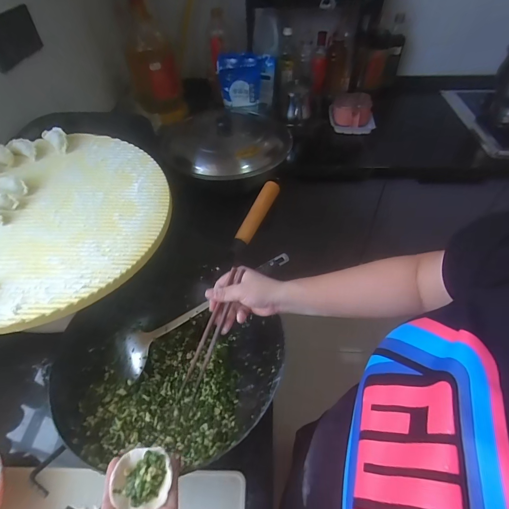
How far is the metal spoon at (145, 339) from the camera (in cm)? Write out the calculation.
Edge pixels: (128, 378), (286, 255)
True span parallel to the image plane ≈ 34.2 cm
Span in the image = √((286 − 128)² + (378 − 255)²) = 200 px
Focal length ≈ 320 px
Depth = focal length × true span ÷ span in the image = 320 × 34.2 ÷ 200 = 54.7 cm
